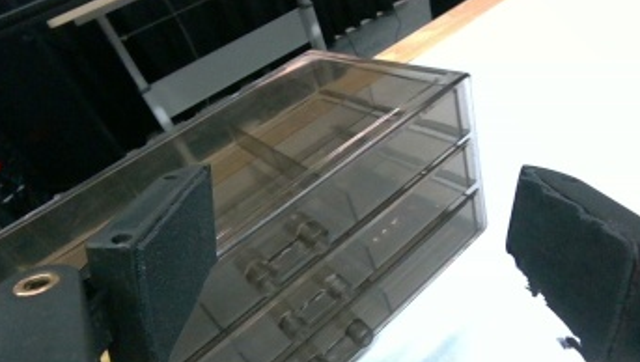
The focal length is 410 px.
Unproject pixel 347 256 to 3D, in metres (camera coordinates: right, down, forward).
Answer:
(0.013, 0.034, 0.183)

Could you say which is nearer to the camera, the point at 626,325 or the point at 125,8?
the point at 626,325

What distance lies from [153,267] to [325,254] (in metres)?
0.109

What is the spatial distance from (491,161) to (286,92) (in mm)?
155

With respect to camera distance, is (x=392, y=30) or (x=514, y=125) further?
(x=392, y=30)

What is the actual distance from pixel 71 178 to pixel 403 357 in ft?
5.593

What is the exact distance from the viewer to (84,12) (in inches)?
39.58

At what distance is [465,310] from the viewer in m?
0.210

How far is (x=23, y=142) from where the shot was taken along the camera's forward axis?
1.494 metres

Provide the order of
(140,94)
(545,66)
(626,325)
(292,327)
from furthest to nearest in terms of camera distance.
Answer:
(140,94)
(545,66)
(292,327)
(626,325)

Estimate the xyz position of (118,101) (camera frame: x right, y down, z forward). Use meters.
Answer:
(-0.734, -0.289, 1.476)

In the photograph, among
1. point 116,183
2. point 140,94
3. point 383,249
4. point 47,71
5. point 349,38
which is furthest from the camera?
point 349,38

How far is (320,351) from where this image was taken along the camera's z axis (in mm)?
192

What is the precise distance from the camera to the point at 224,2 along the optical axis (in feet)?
5.246

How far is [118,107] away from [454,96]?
1.539 meters

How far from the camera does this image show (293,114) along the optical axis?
0.900 feet

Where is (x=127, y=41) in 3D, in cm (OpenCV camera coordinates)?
(-68.8, -49.8, 144.5)

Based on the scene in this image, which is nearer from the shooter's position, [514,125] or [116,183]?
[116,183]

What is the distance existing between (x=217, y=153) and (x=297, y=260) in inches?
4.47

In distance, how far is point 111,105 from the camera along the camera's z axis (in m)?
1.465

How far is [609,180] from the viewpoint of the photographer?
0.804 feet

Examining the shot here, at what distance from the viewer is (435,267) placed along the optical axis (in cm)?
22.7

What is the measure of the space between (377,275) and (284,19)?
1.702 metres
